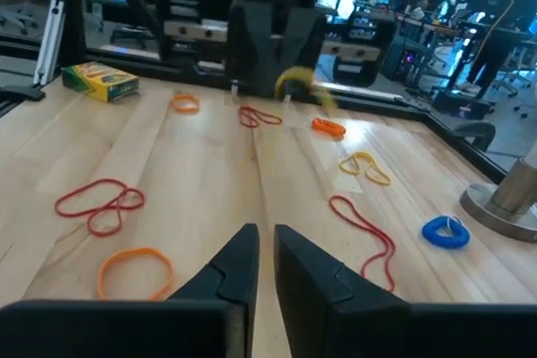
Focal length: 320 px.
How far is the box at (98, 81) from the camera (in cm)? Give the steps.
Real span ≈ 11.6 cm
Edge pixels: (62, 69), (134, 93)
Apparent span = sqrt((134 - 62)^2 + (93 - 69)^2) = 76 px
Depth = focal length * real span / apparent span = 320 * 11.6 / 76 = 48.8 cm
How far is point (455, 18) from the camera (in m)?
3.537
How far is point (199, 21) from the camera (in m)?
0.252
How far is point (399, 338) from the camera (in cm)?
3.9
